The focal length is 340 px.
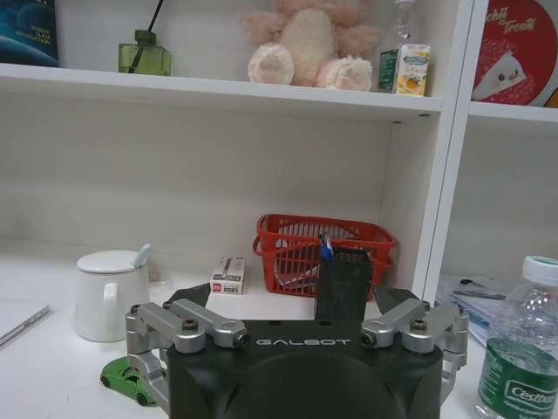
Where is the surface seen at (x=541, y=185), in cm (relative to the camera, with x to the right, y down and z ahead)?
(56.3, -5.6, 71.3)

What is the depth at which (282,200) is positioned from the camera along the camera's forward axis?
0.74m

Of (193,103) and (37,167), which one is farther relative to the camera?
(37,167)

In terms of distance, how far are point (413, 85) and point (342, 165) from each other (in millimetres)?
247

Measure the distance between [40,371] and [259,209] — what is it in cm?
47.6

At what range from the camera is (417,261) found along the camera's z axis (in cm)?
51.2

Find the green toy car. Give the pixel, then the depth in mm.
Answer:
(124, 379), 335 mm

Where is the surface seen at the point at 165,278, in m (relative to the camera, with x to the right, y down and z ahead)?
(-0.205, 0.123, 0.635)

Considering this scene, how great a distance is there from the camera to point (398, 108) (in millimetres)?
484

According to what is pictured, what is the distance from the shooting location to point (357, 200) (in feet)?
2.42

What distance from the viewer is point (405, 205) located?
58.0 cm

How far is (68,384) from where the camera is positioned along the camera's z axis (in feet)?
1.14

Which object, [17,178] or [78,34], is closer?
[78,34]

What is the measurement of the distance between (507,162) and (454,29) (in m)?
0.38

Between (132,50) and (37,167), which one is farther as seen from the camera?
(37,167)

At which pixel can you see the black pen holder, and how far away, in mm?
(343, 285), 485 mm

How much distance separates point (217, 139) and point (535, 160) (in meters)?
0.67

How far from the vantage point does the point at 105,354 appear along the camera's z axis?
15.68 inches

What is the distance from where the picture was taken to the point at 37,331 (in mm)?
434

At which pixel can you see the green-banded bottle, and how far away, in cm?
(520, 349), 30.4 cm
